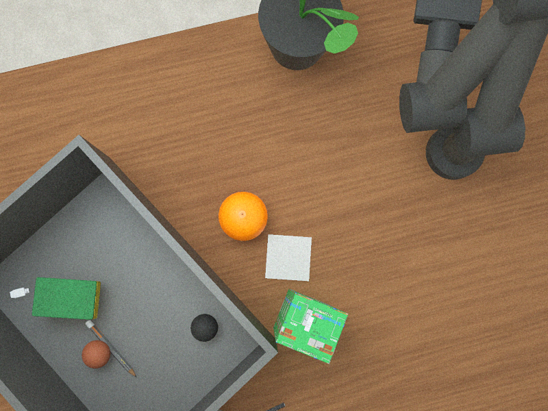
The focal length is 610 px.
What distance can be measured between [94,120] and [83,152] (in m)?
0.159

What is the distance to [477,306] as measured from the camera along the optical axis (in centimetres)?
98.2

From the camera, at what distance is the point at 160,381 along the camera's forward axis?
3.144ft

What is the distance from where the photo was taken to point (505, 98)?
0.761 metres

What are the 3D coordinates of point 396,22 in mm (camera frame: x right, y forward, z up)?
(209, 1033, 311)

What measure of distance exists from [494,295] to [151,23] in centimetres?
134.4

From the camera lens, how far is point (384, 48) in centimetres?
102.7

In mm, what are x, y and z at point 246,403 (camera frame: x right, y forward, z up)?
(-44, 960, -313)

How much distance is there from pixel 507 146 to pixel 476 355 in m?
0.353

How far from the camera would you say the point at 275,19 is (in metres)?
0.909

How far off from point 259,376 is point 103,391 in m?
0.248

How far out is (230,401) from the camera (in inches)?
37.77

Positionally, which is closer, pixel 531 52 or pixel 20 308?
pixel 531 52

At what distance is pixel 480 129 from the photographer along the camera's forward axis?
0.812m

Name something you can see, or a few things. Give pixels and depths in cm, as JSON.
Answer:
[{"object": "sponge", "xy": [66, 298], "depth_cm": 90.5}, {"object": "box", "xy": [309, 326], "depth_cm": 76.9}, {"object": "plug", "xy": [19, 292], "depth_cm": 96.4}, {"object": "pencil", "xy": [111, 347], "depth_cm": 95.3}]

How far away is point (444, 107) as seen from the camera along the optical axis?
0.804 metres

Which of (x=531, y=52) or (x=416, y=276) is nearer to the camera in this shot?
(x=531, y=52)
